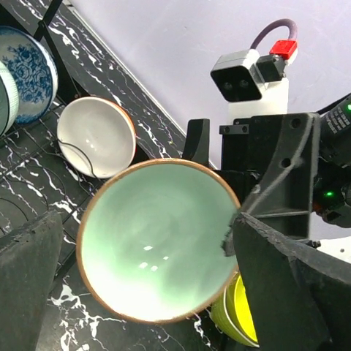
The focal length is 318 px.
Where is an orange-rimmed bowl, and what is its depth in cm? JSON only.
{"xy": [97, 136], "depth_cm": 46.8}
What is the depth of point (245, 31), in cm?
66.9
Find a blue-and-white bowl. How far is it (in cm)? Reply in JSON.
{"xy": [23, 73], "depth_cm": 42.5}
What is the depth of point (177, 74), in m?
0.767
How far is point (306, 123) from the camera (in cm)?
23.3
